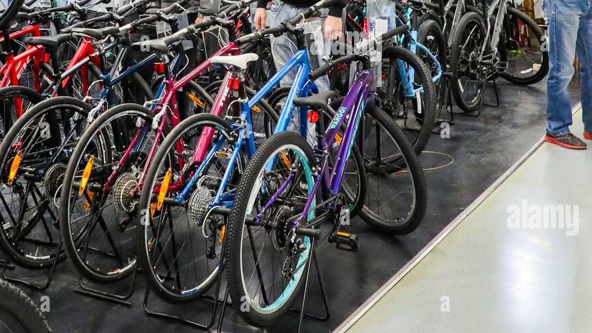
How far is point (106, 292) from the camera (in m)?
2.81
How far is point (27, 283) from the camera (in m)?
2.90
